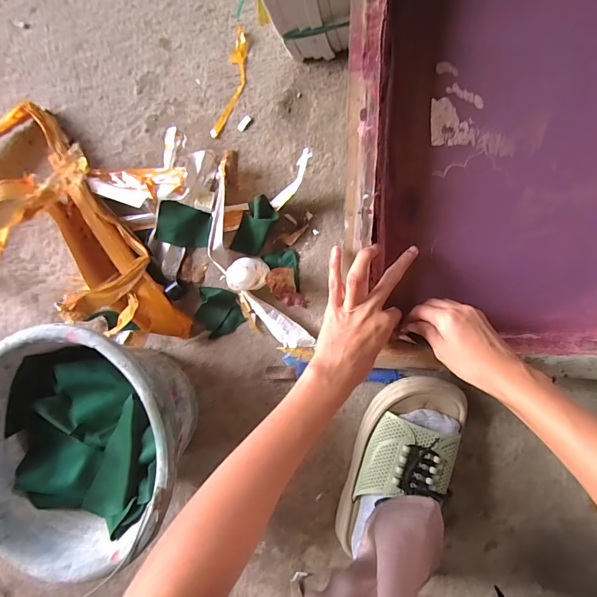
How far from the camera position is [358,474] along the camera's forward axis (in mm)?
443

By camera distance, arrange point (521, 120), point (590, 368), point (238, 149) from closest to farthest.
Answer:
point (521, 120) < point (590, 368) < point (238, 149)

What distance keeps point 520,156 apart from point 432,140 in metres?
0.087

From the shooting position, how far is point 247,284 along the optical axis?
1.353ft

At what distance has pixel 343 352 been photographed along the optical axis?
13.83 inches

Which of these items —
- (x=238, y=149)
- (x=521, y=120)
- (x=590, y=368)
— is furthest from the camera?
(x=238, y=149)

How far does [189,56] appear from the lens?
1.616 ft

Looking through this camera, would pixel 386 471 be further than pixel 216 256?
No

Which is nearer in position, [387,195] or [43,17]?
[387,195]

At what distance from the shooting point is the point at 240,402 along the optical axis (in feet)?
1.613

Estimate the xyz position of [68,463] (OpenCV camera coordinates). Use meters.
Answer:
(-0.264, 0.188, 0.422)

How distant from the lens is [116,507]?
0.411m

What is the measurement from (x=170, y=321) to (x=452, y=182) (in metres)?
0.368

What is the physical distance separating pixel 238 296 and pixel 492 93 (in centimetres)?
35.1

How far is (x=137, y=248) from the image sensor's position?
47.3 cm

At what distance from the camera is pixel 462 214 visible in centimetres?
39.1

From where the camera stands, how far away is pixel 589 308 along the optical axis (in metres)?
0.411

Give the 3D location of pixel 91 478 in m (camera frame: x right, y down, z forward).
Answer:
(-0.240, 0.208, 0.427)

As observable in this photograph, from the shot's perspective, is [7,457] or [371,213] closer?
[371,213]

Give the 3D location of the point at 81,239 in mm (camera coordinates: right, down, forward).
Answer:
(-298, -82, 506)

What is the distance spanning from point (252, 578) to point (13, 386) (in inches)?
15.53

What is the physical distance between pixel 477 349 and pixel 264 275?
249 millimetres

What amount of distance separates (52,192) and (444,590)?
70.2 centimetres
